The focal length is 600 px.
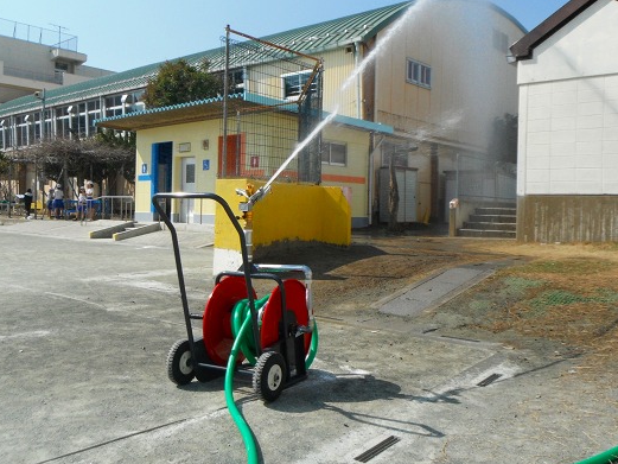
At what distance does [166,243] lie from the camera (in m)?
16.0

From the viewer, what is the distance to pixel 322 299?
8045mm

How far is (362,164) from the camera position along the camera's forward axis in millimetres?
20349

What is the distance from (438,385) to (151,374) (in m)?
2.25

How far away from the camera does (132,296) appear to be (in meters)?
8.38

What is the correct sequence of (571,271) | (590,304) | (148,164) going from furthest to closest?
(148,164) → (571,271) → (590,304)

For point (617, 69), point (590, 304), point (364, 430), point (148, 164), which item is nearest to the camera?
point (364, 430)

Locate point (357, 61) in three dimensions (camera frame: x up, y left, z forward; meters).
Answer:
(5.92, -1.69, 20.46)

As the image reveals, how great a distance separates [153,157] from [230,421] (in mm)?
17834

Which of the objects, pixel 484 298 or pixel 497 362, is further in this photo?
pixel 484 298

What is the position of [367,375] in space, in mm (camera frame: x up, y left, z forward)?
(-1146, -466, 4799)

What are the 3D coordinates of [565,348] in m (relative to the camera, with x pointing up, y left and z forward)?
(-1.08, -2.38, 5.52)

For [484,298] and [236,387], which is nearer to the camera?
[236,387]

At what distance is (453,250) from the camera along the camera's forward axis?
11.0 m

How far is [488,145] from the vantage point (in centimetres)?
2649

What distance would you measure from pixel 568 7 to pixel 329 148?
28.6 feet

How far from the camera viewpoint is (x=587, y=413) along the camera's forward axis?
3.85 meters

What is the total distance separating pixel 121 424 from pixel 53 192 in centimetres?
2483

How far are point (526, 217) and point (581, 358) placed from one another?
7.55 metres

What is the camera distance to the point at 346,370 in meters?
4.94

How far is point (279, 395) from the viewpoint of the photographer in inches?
164

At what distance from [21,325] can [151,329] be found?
1369 mm

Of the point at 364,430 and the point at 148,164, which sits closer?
the point at 364,430
